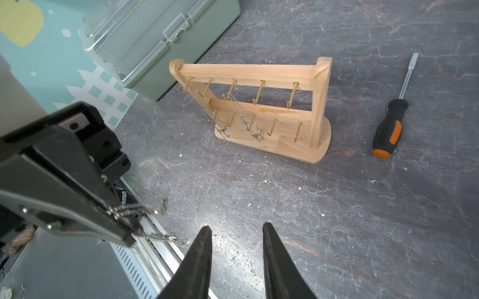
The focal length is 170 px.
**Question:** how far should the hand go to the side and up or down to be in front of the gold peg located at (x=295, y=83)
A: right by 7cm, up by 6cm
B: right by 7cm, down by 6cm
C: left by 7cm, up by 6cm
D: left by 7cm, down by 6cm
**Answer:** A

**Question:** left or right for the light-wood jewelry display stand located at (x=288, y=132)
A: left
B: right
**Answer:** B

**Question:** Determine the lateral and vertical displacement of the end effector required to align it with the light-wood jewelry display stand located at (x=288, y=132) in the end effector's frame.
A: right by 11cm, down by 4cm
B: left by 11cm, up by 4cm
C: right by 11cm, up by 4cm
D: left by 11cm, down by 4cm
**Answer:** A

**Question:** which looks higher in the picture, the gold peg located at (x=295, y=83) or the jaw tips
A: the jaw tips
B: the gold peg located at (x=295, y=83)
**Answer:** B

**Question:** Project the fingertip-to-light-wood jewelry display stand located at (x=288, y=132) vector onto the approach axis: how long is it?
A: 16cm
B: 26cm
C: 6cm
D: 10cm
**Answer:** B

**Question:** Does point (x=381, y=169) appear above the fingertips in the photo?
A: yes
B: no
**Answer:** A

